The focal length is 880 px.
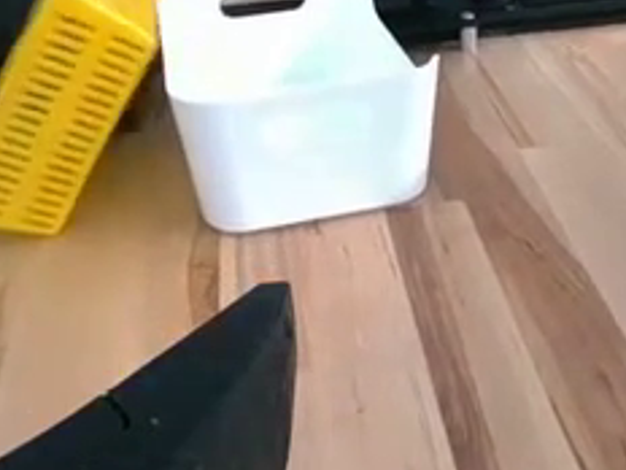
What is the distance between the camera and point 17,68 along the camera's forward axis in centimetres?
41.7

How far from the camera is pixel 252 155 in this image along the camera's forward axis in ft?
1.423

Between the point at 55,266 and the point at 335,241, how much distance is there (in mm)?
145

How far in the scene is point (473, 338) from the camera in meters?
0.388

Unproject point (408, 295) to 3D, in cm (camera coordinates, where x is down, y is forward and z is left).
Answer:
(2.8, 41.7, -4.7)

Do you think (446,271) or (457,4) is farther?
(457,4)

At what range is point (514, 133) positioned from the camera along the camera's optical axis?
0.534m

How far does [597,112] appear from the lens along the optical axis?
54.8 centimetres

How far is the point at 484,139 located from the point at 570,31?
0.610 ft

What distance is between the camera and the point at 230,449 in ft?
0.255

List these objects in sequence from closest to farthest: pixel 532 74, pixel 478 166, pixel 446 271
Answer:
pixel 446 271 < pixel 478 166 < pixel 532 74

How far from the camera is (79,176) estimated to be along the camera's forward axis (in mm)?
464

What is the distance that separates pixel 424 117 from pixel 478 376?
0.144m

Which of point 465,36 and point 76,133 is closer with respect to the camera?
point 76,133

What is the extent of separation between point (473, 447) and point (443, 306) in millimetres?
85

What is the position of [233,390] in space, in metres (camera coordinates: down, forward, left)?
(0.013, 0.077, 0.007)

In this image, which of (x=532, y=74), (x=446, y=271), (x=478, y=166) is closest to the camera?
(x=446, y=271)

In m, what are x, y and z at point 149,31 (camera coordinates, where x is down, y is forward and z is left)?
(-0.101, 0.431, 0.079)

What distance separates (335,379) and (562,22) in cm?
41.5

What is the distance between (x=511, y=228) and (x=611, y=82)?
0.193 m

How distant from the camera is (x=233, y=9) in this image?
0.581 metres

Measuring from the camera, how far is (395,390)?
0.368 meters
